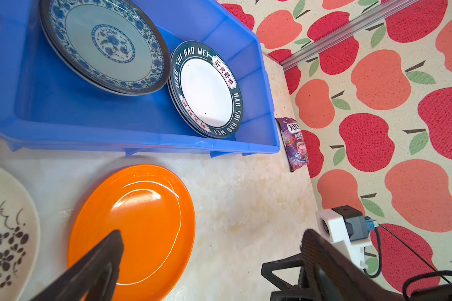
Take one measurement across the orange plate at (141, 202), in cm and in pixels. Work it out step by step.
Actual size ≈ 15.1 cm
Opposite edges: (89, 196), (185, 267)
Apparent size = sqrt((185 - 89)^2 + (267 - 196)^2) = 119 px
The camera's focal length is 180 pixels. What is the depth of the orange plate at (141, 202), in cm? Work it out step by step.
Distance = focal length * actual size / apparent size = 180 * 15.1 / 119 = 22.8 cm
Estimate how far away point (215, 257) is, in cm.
30.4
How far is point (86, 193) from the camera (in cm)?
20.9
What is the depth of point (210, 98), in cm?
36.9
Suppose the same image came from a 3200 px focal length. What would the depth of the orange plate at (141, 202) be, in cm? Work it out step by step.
Distance = focal length * actual size / apparent size = 3200 * 15.1 / 119 = 406.1 cm
